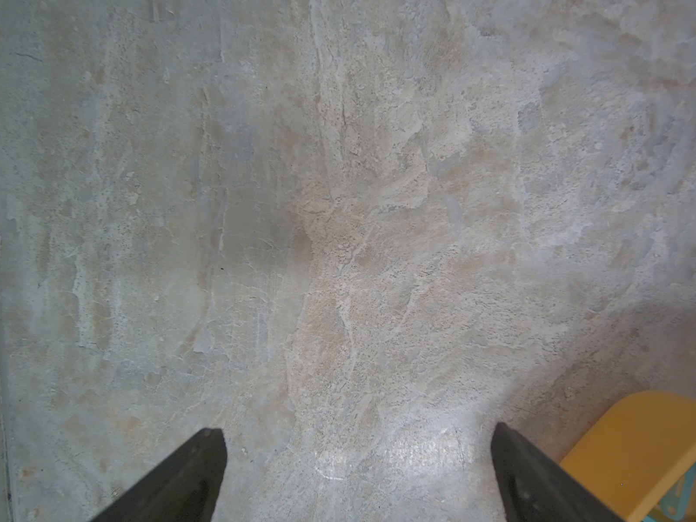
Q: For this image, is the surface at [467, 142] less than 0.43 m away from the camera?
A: yes
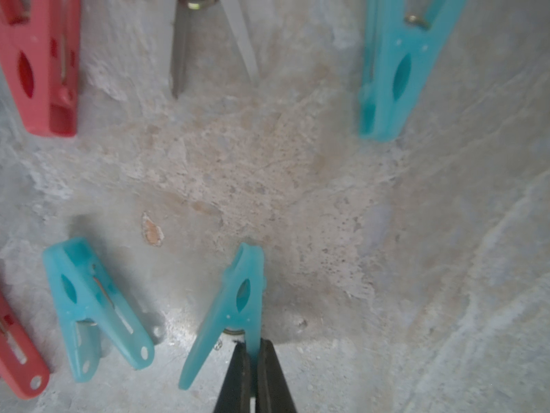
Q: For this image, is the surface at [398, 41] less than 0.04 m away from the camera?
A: no
